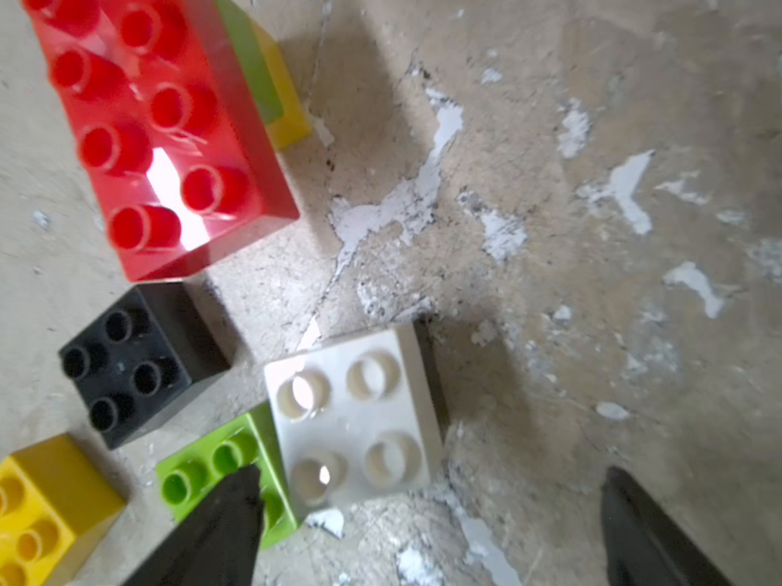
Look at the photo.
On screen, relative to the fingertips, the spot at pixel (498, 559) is lower.
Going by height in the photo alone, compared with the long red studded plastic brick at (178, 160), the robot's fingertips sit lower.
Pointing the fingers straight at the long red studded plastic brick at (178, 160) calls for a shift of 5 centimetres to the left and 6 centimetres up.
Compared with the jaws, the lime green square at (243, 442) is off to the left.
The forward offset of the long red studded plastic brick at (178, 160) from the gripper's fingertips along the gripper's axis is 3 centimetres.
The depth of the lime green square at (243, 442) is 13 centimetres.
